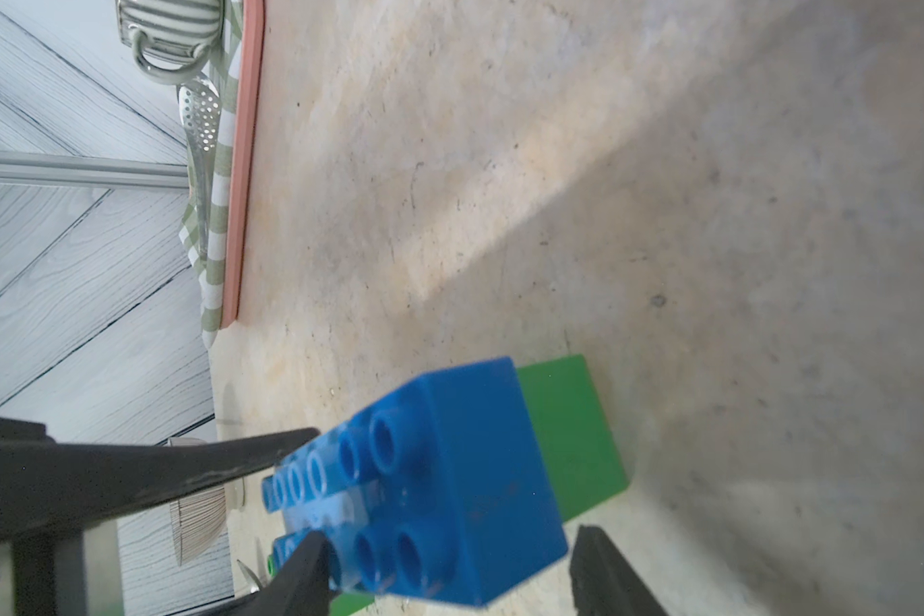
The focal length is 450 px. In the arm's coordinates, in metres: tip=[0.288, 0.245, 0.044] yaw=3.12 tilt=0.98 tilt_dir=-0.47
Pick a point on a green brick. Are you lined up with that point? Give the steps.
Green brick: at (575, 430)
Where the gripper would land, going straight down: (462, 536)
Gap right in the image ≈ 0.008 m
Gap up in the image ≈ 0.017 m
Image right, in the arm's axes = (cos(yaw), sin(yaw)) = (cos(3.12), sin(3.12)) = (-1.000, 0.022)
Image up, in the arm's axes = (-sin(yaw), cos(yaw)) = (-0.022, -1.000)
Move = gap right · image right + gap up · image up = 0.008 · (-1.000, 0.022) + 0.017 · (-0.022, -1.000) = (-0.008, -0.017) m
Goal = tip + move = (0.288, 0.245) + (-0.008, -0.017) = (0.280, 0.228) m
Distance to move = √((-0.008)² + (-0.017)²) = 0.019 m
Lined up (within 0.02 m)? 0.019 < 0.02, so yes
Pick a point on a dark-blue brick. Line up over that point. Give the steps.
Dark-blue brick: at (464, 479)
Where the gripper would land, going straight down: (462, 536)
Gap right in the image ≈ 0.018 m
Gap up in the image ≈ 0.024 m
Image right, in the arm's axes = (cos(yaw), sin(yaw)) = (cos(3.12), sin(3.12)) = (-1.000, 0.022)
Image up, in the arm's axes = (-sin(yaw), cos(yaw)) = (-0.022, -1.000)
Move = gap right · image right + gap up · image up = 0.018 · (-1.000, 0.022) + 0.024 · (-0.022, -1.000) = (-0.019, -0.024) m
Goal = tip + move = (0.288, 0.245) + (-0.019, -0.024) = (0.269, 0.221) m
Distance to move = √((-0.019)² + (-0.024)²) = 0.031 m
Lined up to begin with (within 0.02 m)? 0.031 ≥ 0.02, so no
